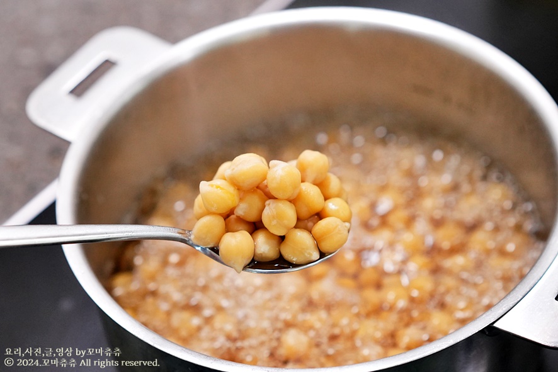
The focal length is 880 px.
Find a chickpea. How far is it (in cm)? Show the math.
Pixel: (247, 171)
Endpoints: (226, 178), (267, 163)
Size in the image = √((267 − 226)² + (178 − 163)²) = 44 px
Actual size ≈ 1.4 cm
Depth = focal length × actual size ÷ size in the image = 880 × 1.4 ÷ 44 = 28.0 cm
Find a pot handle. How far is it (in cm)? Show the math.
Pixel: (86, 67)
Endpoints: (34, 123), (150, 34)
Size in the image = √((150 − 34)² + (123 − 34)²) = 146 px
Actual size ≈ 6.1 cm
Depth = focal length × actual size ÷ size in the image = 880 × 6.1 ÷ 146 = 36.8 cm
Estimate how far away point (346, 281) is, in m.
0.36
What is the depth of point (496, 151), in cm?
37.5
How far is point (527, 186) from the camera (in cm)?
36.2
